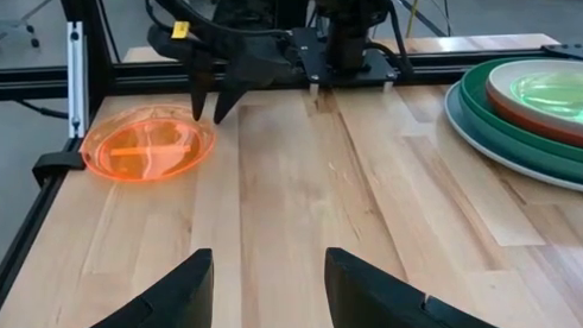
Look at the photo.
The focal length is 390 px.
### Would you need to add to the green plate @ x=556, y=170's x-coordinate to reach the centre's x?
no

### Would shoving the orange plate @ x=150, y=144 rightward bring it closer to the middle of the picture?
yes

